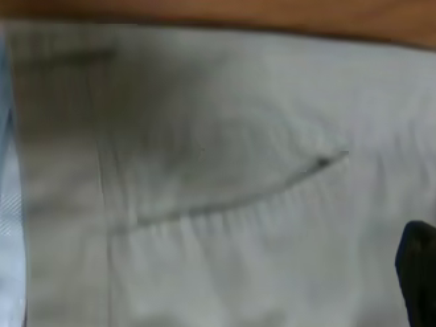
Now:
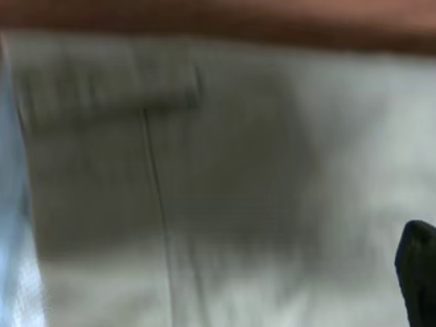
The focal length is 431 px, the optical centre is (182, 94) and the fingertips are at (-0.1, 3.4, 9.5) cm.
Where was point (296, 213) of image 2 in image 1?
[174, 120]
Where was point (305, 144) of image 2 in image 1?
[178, 79]
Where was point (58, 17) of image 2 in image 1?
[33, 12]
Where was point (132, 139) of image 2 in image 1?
[76, 77]
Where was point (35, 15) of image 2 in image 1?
[19, 8]
